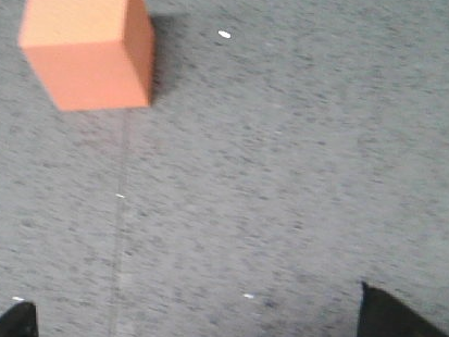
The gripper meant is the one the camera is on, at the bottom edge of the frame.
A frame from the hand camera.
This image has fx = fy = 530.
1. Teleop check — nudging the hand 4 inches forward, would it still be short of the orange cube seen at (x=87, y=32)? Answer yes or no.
Yes
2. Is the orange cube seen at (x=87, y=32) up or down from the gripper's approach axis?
Up
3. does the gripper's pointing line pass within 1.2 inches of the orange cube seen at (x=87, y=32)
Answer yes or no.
No
